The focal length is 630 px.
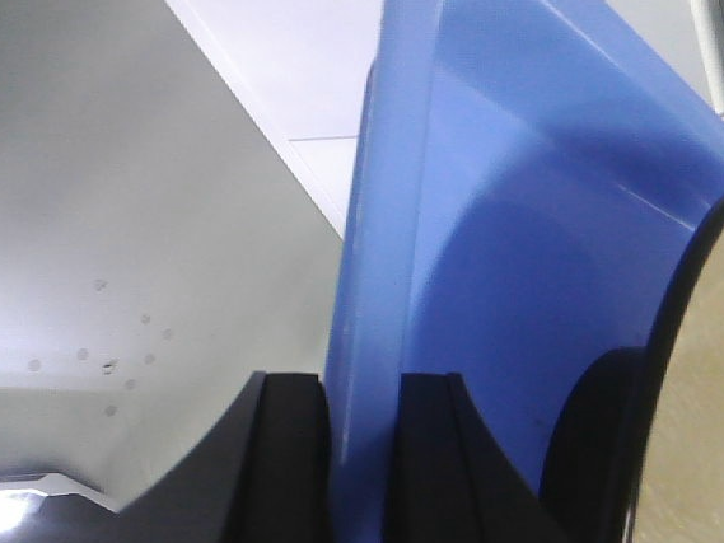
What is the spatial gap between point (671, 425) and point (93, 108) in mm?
1032

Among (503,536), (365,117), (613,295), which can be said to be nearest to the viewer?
(503,536)

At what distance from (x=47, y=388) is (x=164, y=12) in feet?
2.19

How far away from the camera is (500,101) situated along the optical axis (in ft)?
0.67

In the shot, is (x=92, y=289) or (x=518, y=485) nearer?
(x=518, y=485)

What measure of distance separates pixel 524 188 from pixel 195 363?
1.13 m

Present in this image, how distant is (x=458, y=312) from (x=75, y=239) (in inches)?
38.37

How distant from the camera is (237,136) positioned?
1.23m

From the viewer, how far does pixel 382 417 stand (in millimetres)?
97

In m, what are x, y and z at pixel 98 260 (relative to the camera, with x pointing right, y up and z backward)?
(-0.445, 0.020, -1.066)

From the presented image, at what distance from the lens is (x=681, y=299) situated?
14.4 cm

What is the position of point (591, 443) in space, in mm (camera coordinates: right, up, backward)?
(67, -50, -187)

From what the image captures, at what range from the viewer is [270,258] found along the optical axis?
135.0 centimetres

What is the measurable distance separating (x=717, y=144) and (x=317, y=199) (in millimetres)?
1210

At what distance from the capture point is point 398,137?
0.12 m

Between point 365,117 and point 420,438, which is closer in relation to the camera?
point 420,438

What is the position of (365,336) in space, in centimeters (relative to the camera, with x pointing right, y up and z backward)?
(0.1, -1.1, -10.3)

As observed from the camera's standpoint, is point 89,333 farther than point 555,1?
Yes

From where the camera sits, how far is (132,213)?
3.586ft

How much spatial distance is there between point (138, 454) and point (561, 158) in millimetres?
1146

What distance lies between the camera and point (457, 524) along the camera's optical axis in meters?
0.08

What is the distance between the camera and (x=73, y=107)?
99.6 centimetres

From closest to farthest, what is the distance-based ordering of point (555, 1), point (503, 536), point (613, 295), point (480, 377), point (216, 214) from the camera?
point (503, 536) < point (555, 1) < point (480, 377) < point (613, 295) < point (216, 214)
